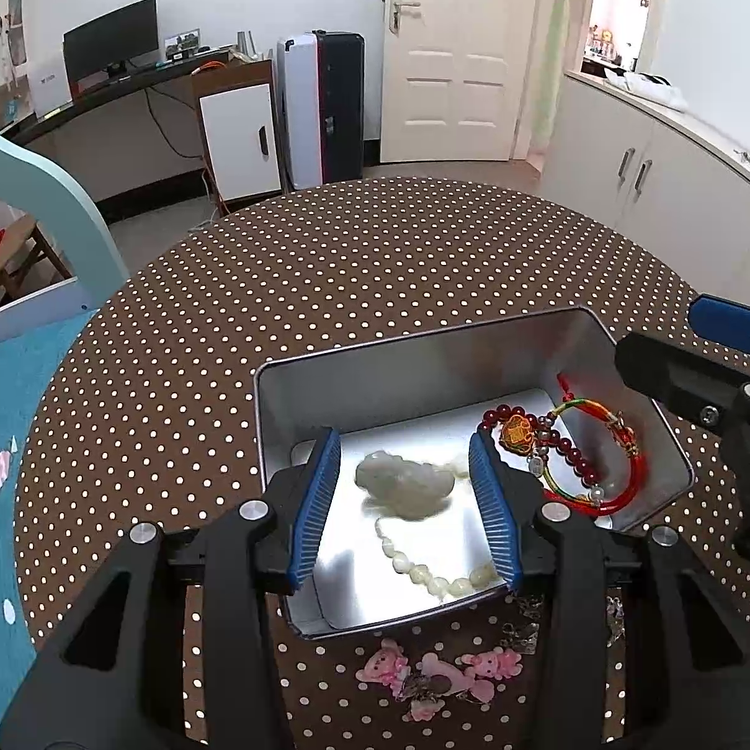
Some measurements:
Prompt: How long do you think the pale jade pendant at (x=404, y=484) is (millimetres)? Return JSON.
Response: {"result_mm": 42}

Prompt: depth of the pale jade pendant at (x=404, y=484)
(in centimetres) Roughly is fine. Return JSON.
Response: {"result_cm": 16}

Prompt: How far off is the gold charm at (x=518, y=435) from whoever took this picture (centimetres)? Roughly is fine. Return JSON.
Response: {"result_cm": 18}

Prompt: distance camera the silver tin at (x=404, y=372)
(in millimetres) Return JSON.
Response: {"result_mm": 158}

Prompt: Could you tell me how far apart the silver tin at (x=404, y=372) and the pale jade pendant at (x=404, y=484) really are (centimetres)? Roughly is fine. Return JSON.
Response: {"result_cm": 5}

